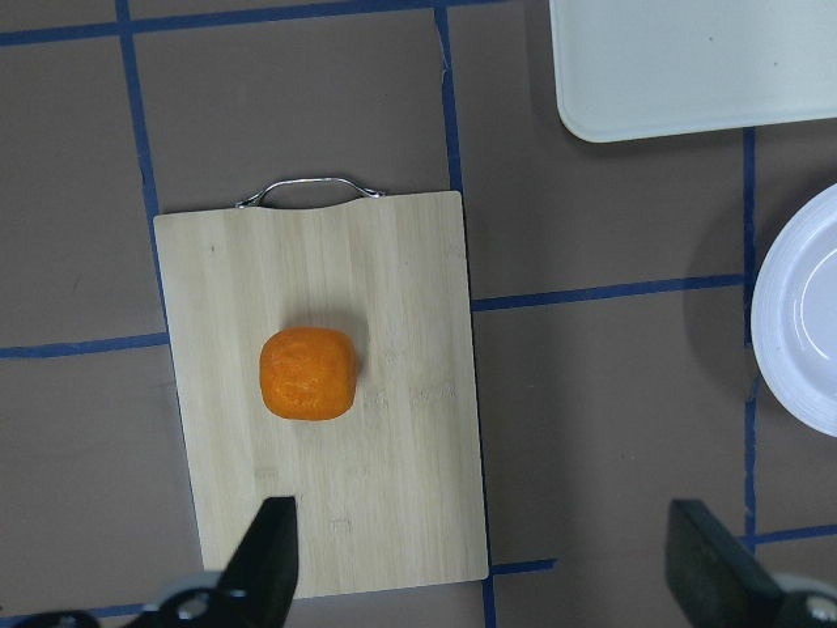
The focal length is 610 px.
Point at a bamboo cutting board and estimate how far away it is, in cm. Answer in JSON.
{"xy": [385, 478], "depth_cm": 50.3}
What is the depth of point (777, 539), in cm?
54.4
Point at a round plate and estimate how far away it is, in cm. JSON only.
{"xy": [794, 300], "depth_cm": 49.3}
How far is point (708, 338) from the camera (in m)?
0.51
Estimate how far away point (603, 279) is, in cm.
50.0
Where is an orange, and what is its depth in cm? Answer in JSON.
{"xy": [306, 363], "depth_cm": 42.4}
